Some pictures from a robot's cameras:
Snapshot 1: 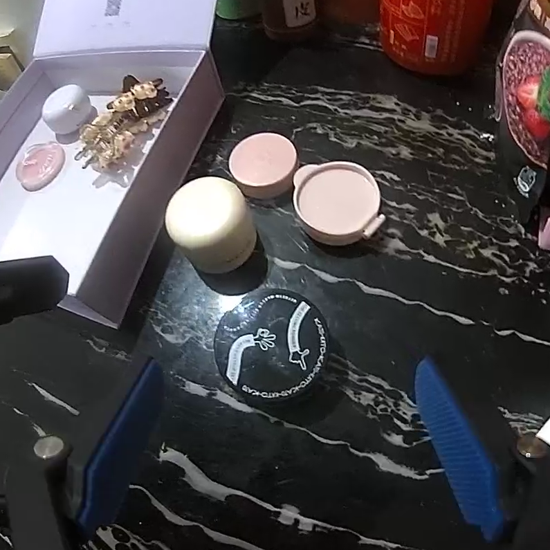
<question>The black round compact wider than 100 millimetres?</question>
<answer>no</answer>
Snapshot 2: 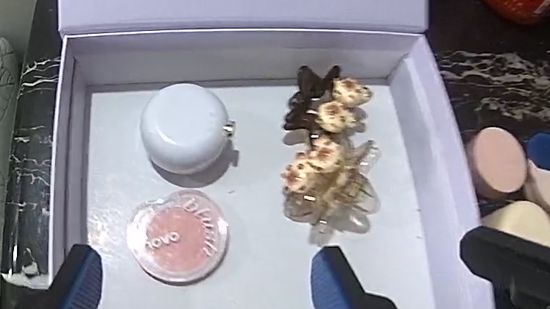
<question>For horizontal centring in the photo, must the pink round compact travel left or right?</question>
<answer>right</answer>
